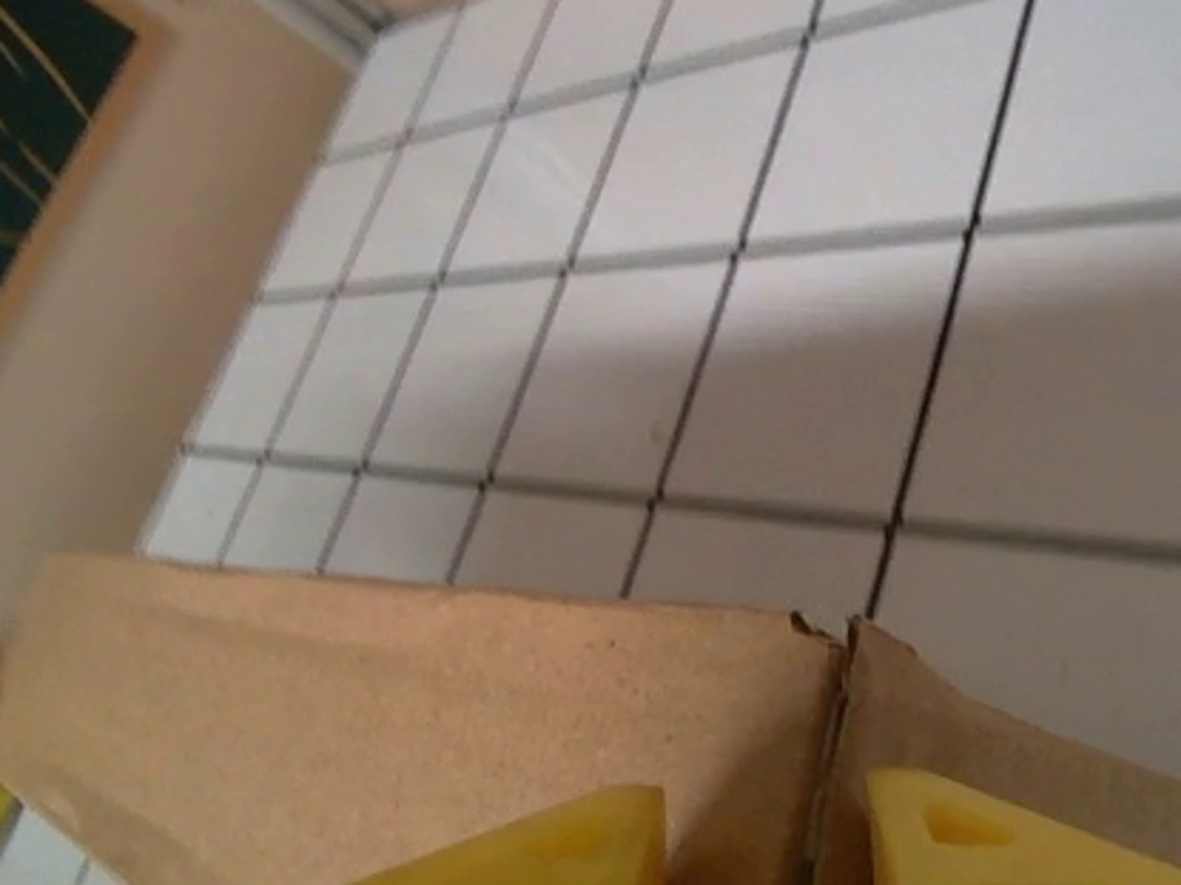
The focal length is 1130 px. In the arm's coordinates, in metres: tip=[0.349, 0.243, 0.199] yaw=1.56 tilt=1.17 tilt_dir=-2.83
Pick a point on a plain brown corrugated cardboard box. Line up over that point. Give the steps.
Plain brown corrugated cardboard box: pixel (396, 698)
Where the gripper would land: (761, 839)
Error right in the picture ≈ -0.064 m
Error up in the picture ≈ 0.029 m
Picture right, in the arm's axes = (cos(yaw), sin(yaw)) = (cos(1.56), sin(1.56)) = (0.011, 1.000)
Picture up, in the arm's axes = (-sin(yaw), cos(yaw)) = (-1.000, 0.011)
Move = error right × picture right + error up × picture up = -0.064 × (0.011, 1.000) + 0.029 × (-1.000, 0.011) = (-0.030, -0.064) m
New position = tip + move = (0.349, 0.243) + (-0.030, -0.064) = (0.319, 0.179) m
Distance to move = √((-0.030)² + (-0.064)²) = 0.071 m
Lined up already (within 0.02 m)? 0.071 ≥ 0.02, so no
